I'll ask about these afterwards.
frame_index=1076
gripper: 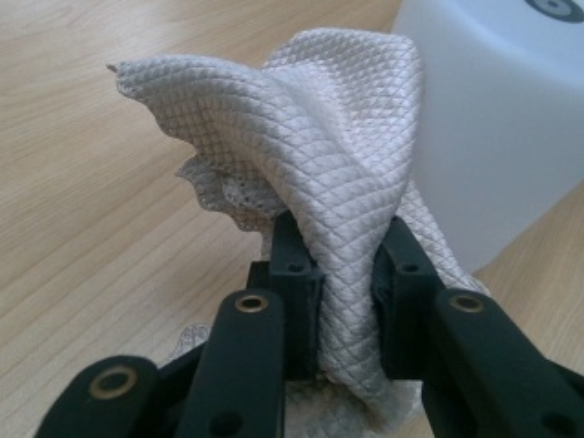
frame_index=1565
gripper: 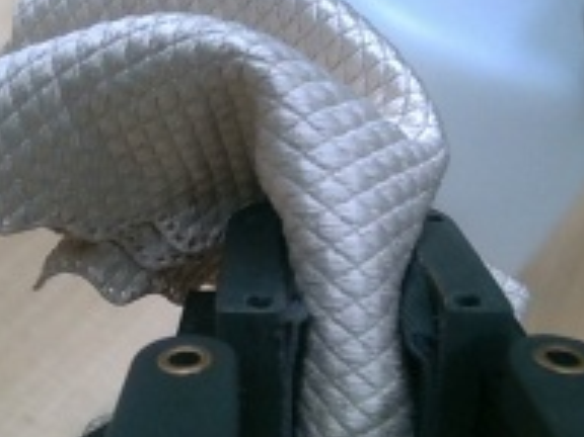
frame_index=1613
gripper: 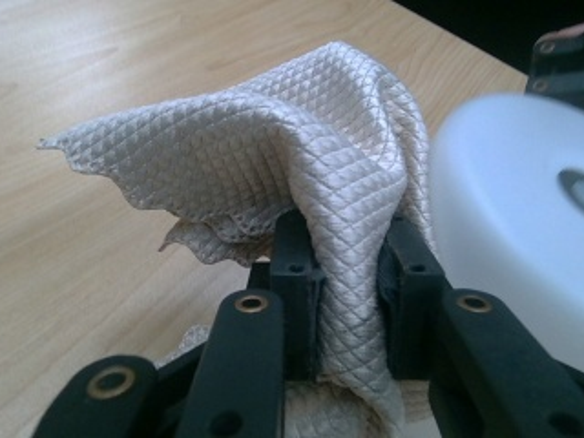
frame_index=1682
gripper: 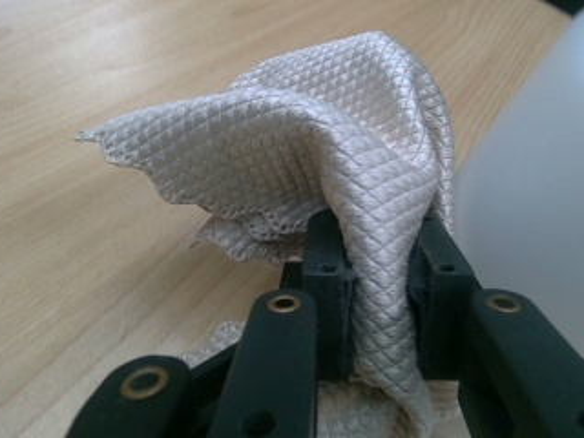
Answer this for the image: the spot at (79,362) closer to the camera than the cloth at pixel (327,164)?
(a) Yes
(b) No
(b) No
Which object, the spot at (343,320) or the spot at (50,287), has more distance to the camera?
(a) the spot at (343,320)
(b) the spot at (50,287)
(b) the spot at (50,287)
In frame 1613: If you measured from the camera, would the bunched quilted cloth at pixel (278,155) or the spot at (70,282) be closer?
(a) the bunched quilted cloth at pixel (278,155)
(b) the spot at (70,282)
(a) the bunched quilted cloth at pixel (278,155)
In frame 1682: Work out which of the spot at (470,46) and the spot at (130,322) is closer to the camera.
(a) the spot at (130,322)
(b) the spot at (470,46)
(a) the spot at (130,322)
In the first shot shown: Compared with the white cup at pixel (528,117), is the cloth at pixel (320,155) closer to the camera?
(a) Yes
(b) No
(a) Yes
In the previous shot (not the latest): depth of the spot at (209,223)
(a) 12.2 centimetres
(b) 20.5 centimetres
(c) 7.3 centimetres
(a) 12.2 centimetres
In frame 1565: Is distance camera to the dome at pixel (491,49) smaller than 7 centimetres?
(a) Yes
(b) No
(b) No
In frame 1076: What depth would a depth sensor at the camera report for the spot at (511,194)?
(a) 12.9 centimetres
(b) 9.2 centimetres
(a) 12.9 centimetres
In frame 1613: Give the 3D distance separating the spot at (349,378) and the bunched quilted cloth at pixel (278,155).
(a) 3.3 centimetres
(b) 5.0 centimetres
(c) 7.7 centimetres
(b) 5.0 centimetres
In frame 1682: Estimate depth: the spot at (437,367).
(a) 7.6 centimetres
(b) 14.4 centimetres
(a) 7.6 centimetres
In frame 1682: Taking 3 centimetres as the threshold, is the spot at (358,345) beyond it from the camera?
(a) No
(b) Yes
(b) Yes
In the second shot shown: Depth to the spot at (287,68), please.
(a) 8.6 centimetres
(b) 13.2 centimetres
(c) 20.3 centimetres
(a) 8.6 centimetres
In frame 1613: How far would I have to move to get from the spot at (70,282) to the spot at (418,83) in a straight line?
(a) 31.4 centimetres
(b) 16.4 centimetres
(a) 31.4 centimetres
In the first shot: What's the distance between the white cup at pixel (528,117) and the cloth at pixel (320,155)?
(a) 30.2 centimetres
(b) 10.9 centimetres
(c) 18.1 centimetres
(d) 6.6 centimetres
(d) 6.6 centimetres
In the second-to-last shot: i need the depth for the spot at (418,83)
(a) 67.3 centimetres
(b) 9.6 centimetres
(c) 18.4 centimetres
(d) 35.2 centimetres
(d) 35.2 centimetres
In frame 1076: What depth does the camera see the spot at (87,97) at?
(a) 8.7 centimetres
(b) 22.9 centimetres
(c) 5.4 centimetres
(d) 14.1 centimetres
(b) 22.9 centimetres
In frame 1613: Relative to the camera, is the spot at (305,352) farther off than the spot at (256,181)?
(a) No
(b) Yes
(a) No
